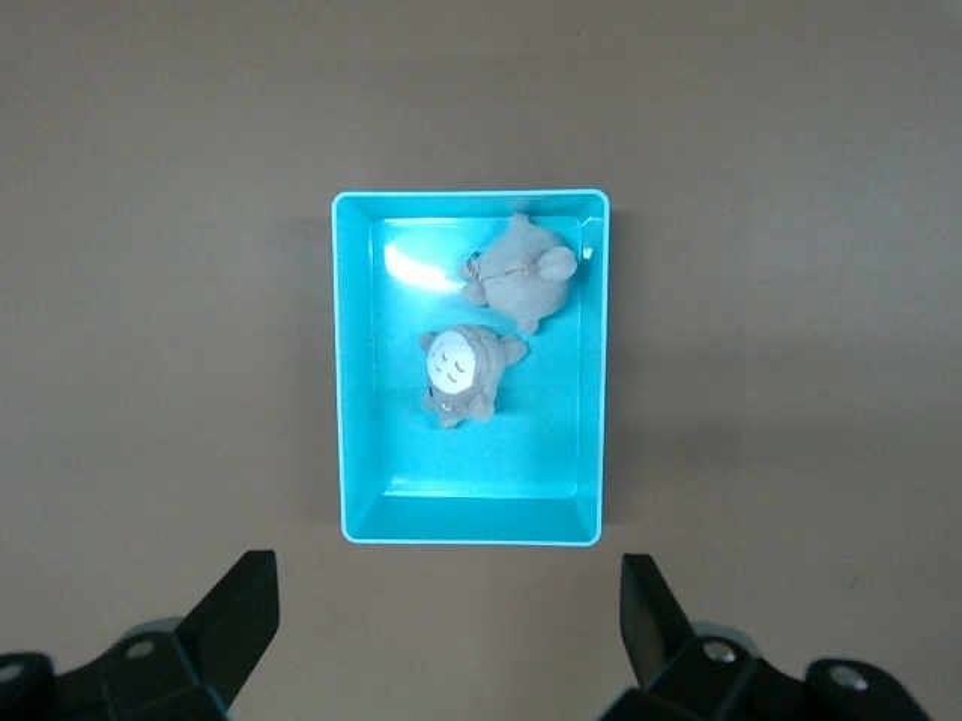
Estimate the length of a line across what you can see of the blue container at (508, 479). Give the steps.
Actual span ~ 24.6 cm
Edges: (337, 367), (605, 367)
Span in the image = 605 - 337 = 268 px
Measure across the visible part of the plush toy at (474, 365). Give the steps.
Actual span ~ 9.3 cm
Edges: (473, 324), (476, 417)
Span in the image = sqrt((476 - 473)**2 + (417 - 324)**2) = 93 px
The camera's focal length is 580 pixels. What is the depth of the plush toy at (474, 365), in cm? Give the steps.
Depth = focal length * actual span / span in the image = 580 * 9.3 / 93 = 58.0 cm
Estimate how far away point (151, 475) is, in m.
0.649
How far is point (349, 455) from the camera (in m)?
0.552
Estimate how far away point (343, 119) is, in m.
0.599
